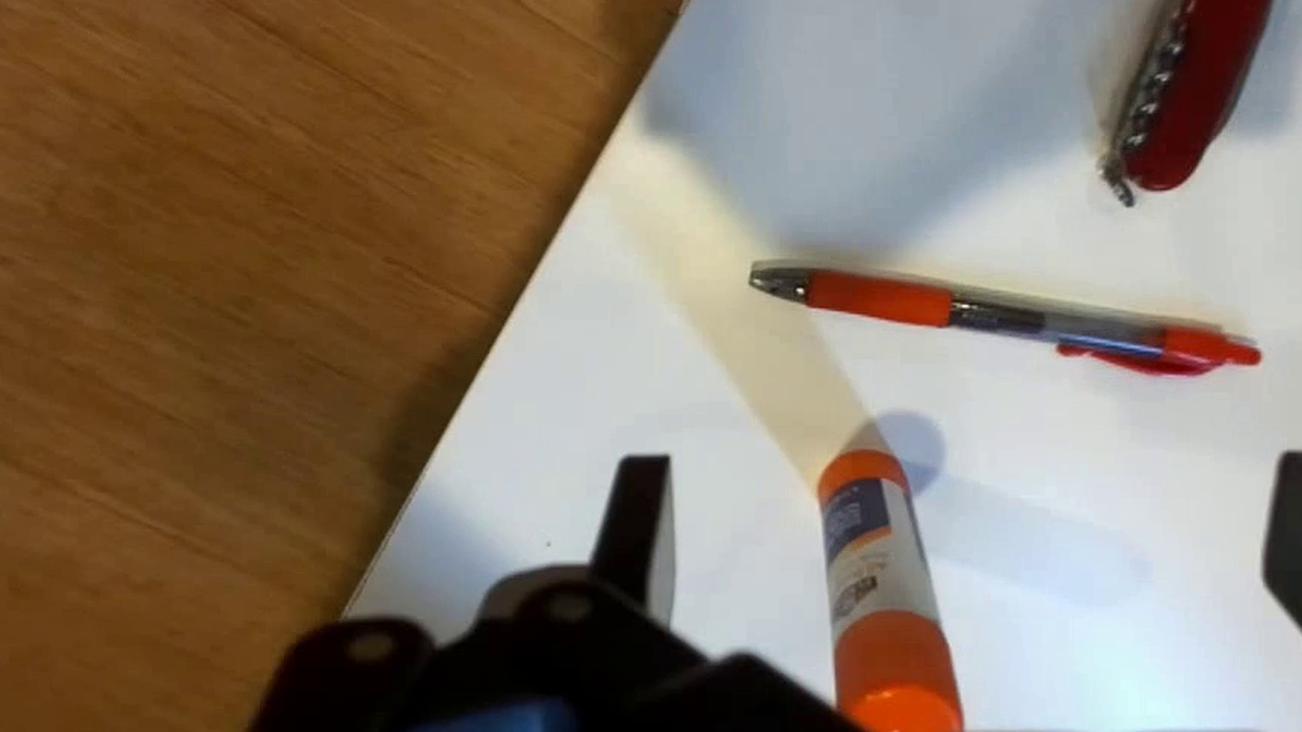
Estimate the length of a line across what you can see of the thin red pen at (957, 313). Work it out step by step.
Actual size ≈ 14.4 cm
Edge pixels: (750, 281), (1260, 360)
Size in pixels = √((1260 - 750)² + (360 - 281)²) = 516 px
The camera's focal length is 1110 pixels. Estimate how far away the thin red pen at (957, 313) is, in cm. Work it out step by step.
Depth = focal length · actual size / size in pixels = 1110 · 14.4 / 516 = 31.0 cm
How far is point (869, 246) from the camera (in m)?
0.306
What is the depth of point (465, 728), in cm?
11.1
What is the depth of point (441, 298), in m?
1.130
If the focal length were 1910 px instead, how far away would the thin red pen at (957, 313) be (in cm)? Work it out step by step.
Depth = focal length · actual size / size in pixels = 1910 · 14.4 / 516 = 53.3 cm
